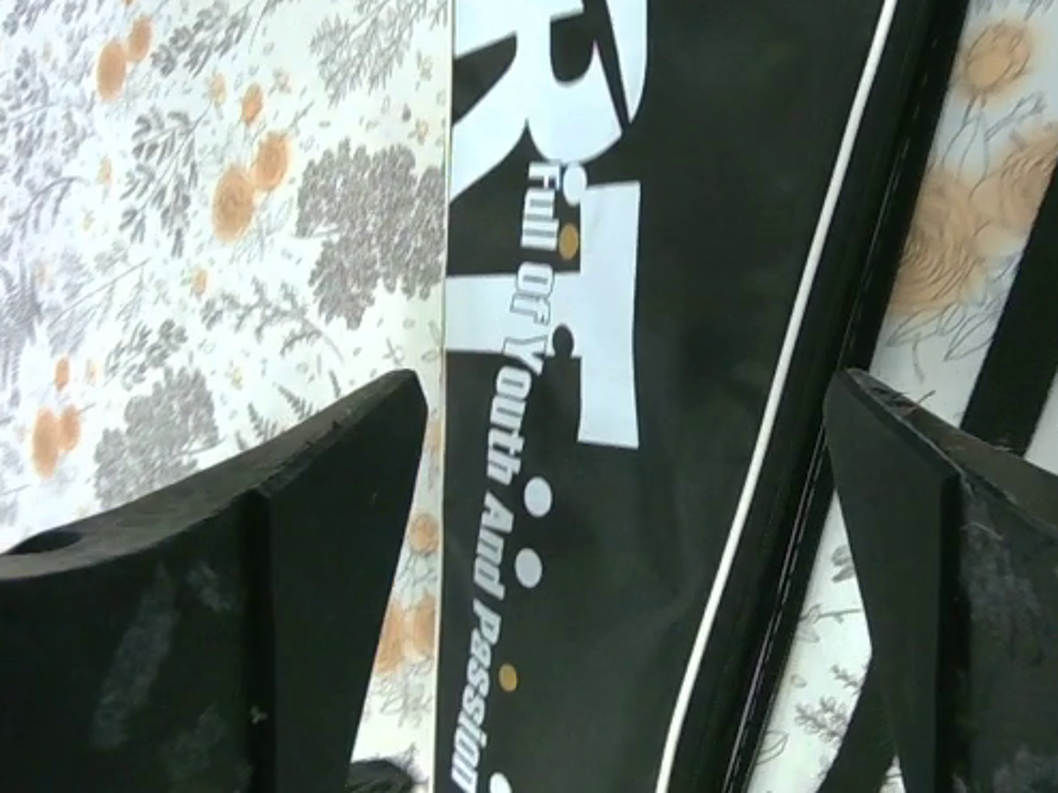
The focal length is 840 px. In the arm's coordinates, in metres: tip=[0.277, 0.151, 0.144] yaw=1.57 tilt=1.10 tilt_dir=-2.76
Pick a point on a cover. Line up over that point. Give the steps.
Cover: pixel (729, 84)
Going straight down, the gripper lands at: (879, 386)
Error right in the image ≈ -0.027 m
Error up in the image ≈ 0.088 m
Image right, in the arm's axes = (cos(yaw), sin(yaw)) = (cos(1.57), sin(1.57)) = (0.001, 1.000)
Image up, in the arm's axes = (-sin(yaw), cos(yaw)) = (-1.000, 0.001)
Move = error right × image right + error up × image up = -0.027 × (0.001, 1.000) + 0.088 × (-1.000, 0.001) = (-0.088, -0.027) m
Goal = tip + move = (0.277, 0.151) + (-0.088, -0.027) = (0.189, 0.124) m
Distance to move = √((-0.088)² + (-0.027)²) = 0.092 m
Lined up to begin with (within 0.02 m)? 0.092 ≥ 0.02, so no
